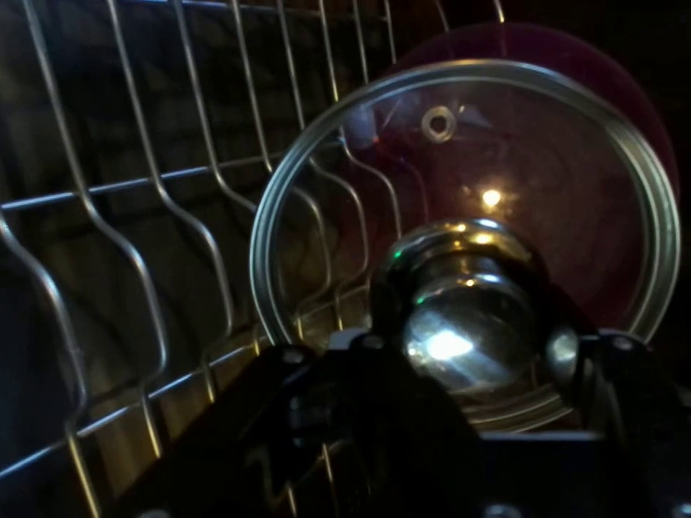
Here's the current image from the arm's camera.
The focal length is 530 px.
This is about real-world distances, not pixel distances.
### How far do you reckon point (164, 255) is from point (21, 73)? Tell me briefly.
approx 91mm

### I'd like the distance from the camera to point (168, 115). Tell me briefly.
Estimated at 252mm.

### Does point (155, 51) lie beyond 100mm of the camera? (Y/N)
Y

